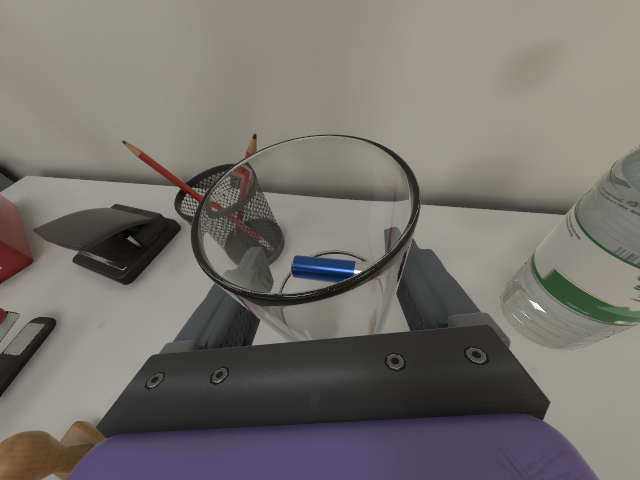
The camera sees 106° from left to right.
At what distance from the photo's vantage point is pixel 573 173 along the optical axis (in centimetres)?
24.8

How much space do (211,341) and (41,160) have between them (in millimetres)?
788

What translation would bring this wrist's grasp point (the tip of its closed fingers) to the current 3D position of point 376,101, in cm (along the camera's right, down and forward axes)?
(5.5, -15.4, 9.6)

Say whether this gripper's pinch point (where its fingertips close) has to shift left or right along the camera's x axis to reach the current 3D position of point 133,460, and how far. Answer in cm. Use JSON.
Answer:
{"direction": "left", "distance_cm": 3.9}

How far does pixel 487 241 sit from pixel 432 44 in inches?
7.67

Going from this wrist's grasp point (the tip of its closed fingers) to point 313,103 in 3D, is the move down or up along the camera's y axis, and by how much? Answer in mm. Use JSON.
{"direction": "up", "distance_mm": 163}

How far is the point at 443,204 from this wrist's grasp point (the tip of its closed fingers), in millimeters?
243

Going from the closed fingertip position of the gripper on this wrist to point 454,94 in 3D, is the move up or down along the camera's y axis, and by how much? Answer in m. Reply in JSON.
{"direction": "up", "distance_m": 0.147}

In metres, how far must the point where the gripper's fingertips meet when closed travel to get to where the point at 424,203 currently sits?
0.24

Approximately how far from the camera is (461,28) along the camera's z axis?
0.622ft

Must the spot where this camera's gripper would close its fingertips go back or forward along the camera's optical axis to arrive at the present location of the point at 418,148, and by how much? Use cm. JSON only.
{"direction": "forward", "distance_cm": 12.1}

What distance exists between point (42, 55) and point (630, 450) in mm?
706

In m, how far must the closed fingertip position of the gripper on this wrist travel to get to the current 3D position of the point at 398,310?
0.12

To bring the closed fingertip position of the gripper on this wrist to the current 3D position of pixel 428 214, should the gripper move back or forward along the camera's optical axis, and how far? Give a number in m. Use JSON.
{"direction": "forward", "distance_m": 0.143}

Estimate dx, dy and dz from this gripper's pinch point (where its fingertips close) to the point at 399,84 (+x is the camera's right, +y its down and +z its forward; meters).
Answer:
(0.073, -0.160, 0.078)

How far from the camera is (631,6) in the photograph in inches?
6.25

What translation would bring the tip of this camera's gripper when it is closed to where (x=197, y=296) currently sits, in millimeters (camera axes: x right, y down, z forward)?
(-145, 55, 125)

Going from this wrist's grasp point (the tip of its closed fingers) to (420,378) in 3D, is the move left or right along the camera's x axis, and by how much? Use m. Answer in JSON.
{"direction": "right", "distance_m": 0.018}

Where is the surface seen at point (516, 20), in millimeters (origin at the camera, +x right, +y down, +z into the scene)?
(145, -162, 178)

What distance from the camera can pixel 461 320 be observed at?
0.07m
